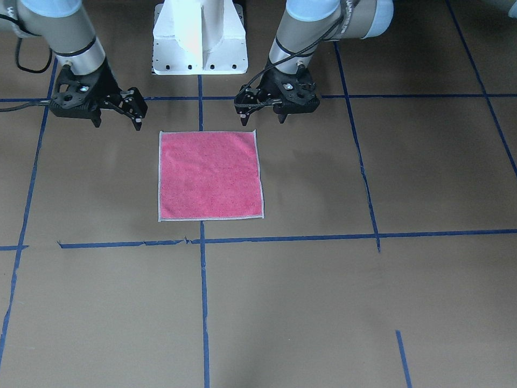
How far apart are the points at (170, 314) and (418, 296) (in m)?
0.534
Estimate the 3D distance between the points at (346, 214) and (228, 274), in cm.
31.3
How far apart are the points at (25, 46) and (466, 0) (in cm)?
136.1
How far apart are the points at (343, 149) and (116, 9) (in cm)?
78.8
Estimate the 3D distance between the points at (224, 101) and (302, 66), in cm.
35.5
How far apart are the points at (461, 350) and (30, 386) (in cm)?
85.7
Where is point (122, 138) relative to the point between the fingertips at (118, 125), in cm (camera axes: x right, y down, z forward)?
-3.1, 0.6, 13.8
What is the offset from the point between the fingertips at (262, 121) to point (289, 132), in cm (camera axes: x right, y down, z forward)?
8.2, 0.4, 11.6
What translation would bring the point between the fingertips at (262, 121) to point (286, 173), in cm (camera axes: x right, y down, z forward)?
6.6, 11.5, 6.7
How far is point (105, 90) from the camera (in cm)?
66.8
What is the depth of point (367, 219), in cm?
87.8
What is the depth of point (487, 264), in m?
0.843
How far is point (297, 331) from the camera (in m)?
0.763
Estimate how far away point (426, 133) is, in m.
0.979
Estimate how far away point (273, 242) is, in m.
0.842
